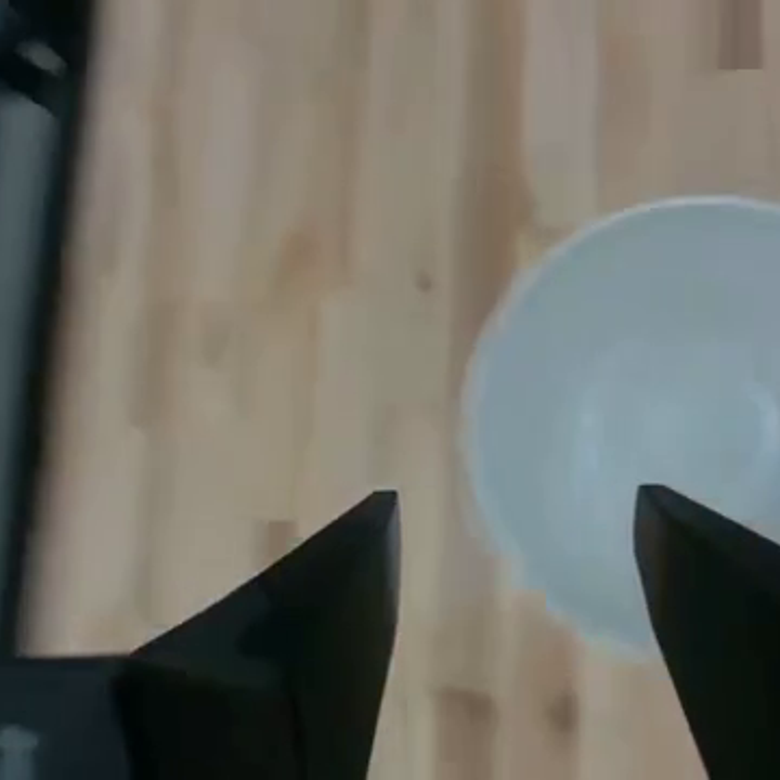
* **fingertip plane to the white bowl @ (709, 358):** 23.5cm.
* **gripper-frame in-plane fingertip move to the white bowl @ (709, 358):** Right 11.8cm; down 4.4cm.
